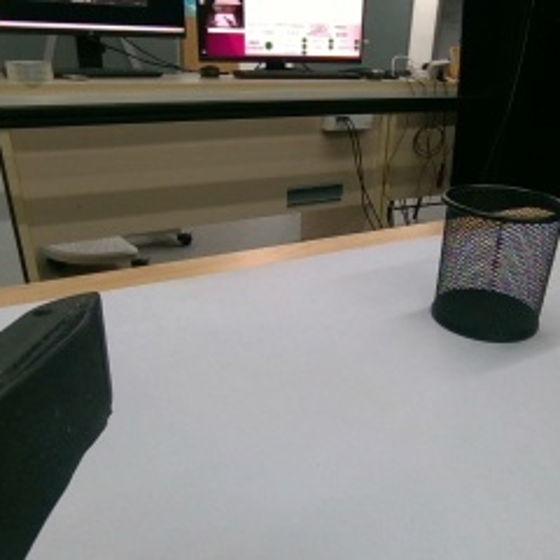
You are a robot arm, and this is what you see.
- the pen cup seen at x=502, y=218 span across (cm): 7.3
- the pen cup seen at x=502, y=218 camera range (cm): 33.2
